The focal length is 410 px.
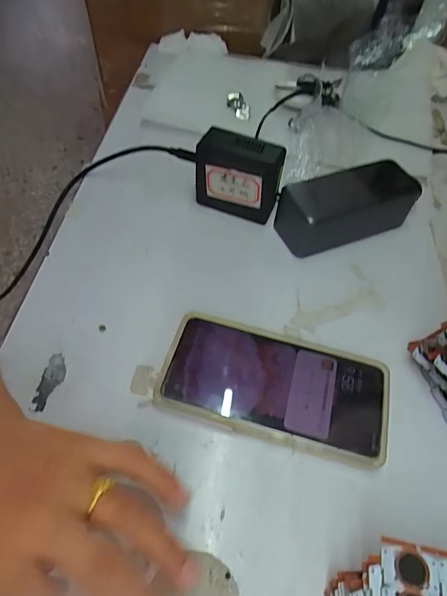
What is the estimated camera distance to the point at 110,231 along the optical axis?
17.47 inches

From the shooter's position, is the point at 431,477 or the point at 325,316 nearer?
the point at 431,477

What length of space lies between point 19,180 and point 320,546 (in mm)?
1682

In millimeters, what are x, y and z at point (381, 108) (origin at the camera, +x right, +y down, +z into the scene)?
(218, -260, 563)

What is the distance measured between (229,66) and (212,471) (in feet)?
1.805

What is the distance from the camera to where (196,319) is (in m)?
0.331

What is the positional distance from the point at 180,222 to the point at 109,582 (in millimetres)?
321

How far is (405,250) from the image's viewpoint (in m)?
0.407

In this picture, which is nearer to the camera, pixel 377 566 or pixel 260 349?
pixel 377 566

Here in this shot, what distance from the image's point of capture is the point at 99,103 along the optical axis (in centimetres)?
184.3

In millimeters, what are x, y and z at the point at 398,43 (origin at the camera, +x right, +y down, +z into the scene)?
(239, -348, 561)

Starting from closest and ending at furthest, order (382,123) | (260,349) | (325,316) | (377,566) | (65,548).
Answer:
(65,548)
(377,566)
(260,349)
(325,316)
(382,123)

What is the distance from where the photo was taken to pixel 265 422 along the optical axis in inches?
11.17

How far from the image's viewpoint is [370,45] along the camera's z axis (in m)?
0.569

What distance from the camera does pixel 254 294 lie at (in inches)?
16.69

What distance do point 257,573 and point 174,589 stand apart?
2.42 inches

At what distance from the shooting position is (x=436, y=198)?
46.4 cm

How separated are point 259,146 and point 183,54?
0.303m

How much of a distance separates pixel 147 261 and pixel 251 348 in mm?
184

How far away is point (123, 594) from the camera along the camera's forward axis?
0.196m

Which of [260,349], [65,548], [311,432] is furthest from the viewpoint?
[260,349]

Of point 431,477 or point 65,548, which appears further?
point 431,477

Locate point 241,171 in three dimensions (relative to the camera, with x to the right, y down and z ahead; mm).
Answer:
(16, -114, 370)
